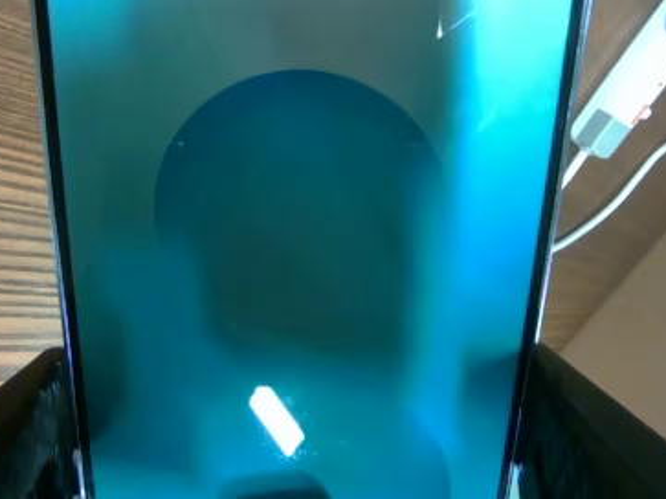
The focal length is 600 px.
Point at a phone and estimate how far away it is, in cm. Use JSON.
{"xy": [314, 4], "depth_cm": 7.0}
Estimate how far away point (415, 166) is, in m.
0.076
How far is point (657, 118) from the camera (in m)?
0.555
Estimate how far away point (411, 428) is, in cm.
8.6
